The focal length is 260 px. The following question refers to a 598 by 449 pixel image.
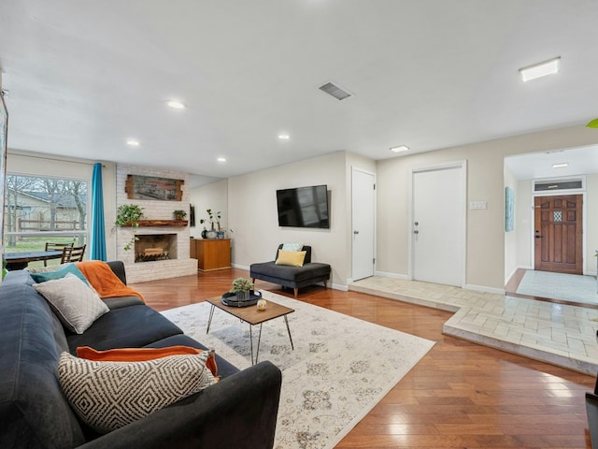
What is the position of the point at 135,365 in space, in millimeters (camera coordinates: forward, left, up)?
(890, 561, -481)

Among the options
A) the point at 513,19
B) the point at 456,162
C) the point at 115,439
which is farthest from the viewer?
the point at 456,162

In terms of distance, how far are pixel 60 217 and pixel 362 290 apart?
5.87 m

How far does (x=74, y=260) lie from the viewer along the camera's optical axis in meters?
4.74

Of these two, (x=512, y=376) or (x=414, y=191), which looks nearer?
(x=512, y=376)

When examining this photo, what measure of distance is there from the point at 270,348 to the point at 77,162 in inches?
214

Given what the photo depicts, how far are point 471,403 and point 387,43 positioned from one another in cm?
260

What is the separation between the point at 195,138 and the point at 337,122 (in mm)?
2187

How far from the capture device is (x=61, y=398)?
78 cm

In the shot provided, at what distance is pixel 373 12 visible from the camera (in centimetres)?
160

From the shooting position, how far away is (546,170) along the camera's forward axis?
5582 millimetres

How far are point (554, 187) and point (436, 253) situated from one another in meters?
4.22

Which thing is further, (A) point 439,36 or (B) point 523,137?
(B) point 523,137

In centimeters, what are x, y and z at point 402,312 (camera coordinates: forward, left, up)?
(353, -140, -120)

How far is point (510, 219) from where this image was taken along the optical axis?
4.98 meters

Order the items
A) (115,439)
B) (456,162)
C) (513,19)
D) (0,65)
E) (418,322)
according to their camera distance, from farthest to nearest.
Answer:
(456,162) > (418,322) > (0,65) > (513,19) > (115,439)

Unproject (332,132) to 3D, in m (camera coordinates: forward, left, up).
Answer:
(3.72, -0.47, 1.32)

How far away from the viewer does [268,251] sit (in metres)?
6.15

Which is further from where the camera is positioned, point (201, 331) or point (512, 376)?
point (201, 331)

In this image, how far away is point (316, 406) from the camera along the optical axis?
5.78 feet

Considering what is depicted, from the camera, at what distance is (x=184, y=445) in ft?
2.60

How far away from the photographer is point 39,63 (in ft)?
6.88

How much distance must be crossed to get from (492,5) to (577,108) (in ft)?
7.75
